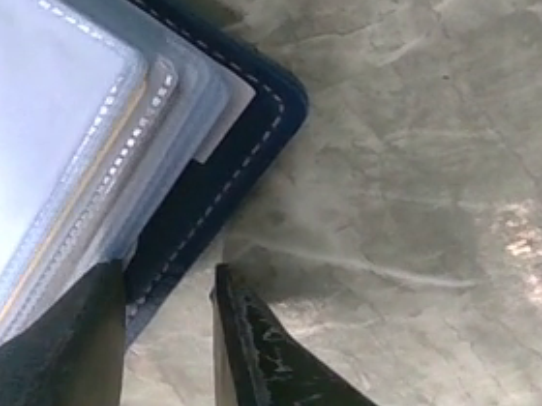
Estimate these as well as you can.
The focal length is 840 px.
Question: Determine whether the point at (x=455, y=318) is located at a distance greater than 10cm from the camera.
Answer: yes

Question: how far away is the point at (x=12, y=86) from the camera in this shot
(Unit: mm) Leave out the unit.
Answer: 126

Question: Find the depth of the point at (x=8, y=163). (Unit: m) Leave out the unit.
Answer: 0.132

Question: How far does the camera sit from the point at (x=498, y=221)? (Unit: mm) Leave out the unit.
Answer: 137

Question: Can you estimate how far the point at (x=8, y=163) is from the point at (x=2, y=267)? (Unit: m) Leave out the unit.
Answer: 0.020

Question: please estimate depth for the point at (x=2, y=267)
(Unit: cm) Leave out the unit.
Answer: 14.1

